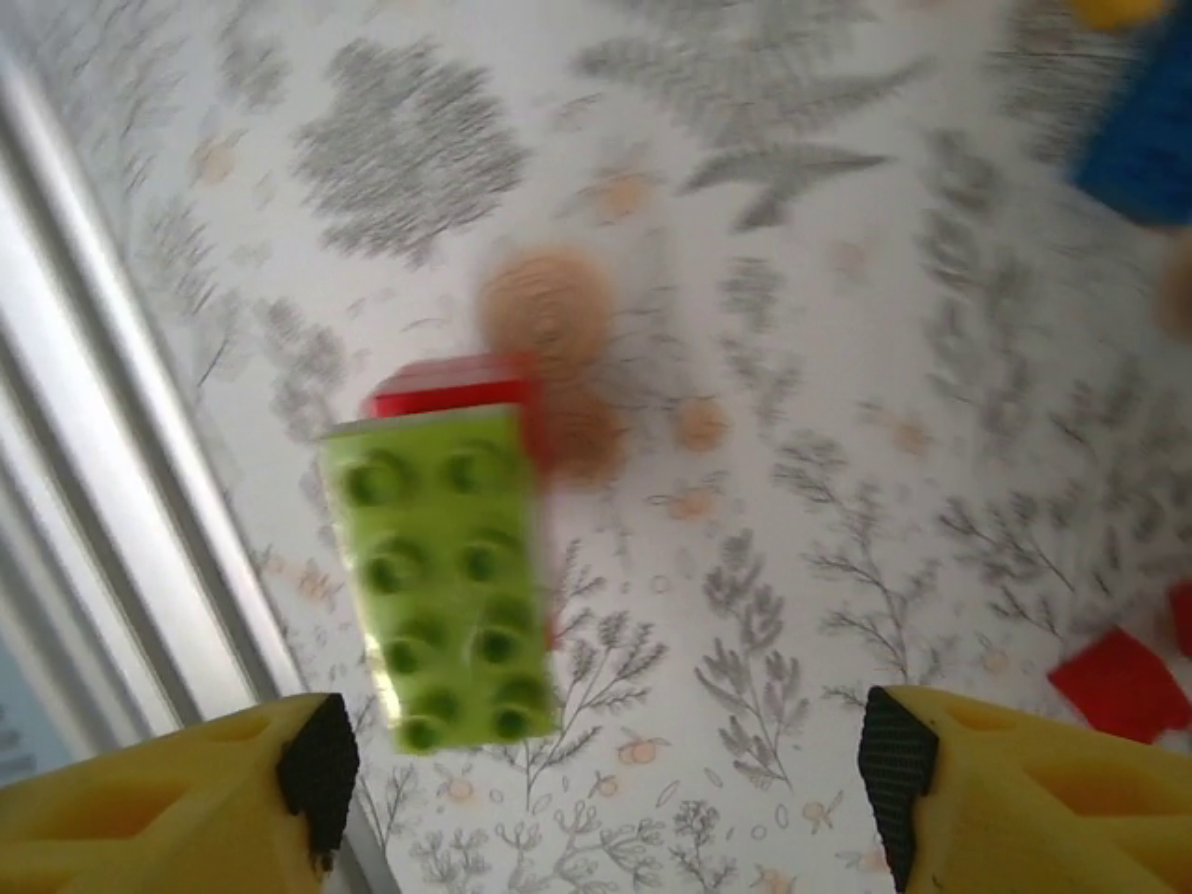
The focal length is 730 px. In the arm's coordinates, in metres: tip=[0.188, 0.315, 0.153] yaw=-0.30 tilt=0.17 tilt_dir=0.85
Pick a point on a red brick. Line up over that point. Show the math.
Red brick: at (457, 388)
Where the gripper would land: (572, 432)
Gap right in the picture ~ -0.025 m
Gap up in the picture ~ 0.031 m
Picture right, in the arm's axes = (cos(yaw), sin(yaw)) = (cos(-0.30), sin(-0.30)) = (0.955, -0.296)
Picture up, in the arm's axes = (-sin(yaw), cos(yaw)) = (0.296, 0.955)
Move = gap right * picture right + gap up * picture up = -0.025 * (0.955, -0.296) + 0.031 * (0.296, 0.955) = (-0.015, 0.037) m
Target = tip + move = (0.188, 0.315) + (-0.015, 0.037) = (0.173, 0.352) m
Distance to move = sqrt((-0.015)**2 + 0.037**2) = 0.040 m
Already lined up (within 0.02 m)? 0.040 >= 0.02, so no
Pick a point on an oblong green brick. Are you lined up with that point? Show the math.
Oblong green brick: at (442, 568)
Where the gripper would land: (572, 432)
Gap right in the picture ~ -0.026 m
Gap up in the picture ~ 0.004 m
Picture right, in the arm's axes = (cos(yaw), sin(yaw)) = (cos(-0.30), sin(-0.30)) = (0.955, -0.296)
Picture up, in the arm's axes = (-sin(yaw), cos(yaw)) = (0.296, 0.955)
Move = gap right * picture right + gap up * picture up = -0.026 * (0.955, -0.296) + 0.004 * (0.296, 0.955) = (-0.024, 0.012) m
Target = tip + move = (0.188, 0.315) + (-0.024, 0.012) = (0.164, 0.327) m
Distance to move = sqrt((-0.024)**2 + 0.012**2) = 0.027 m
Lined up (within 0.02 m)? 0.027 >= 0.02, so no
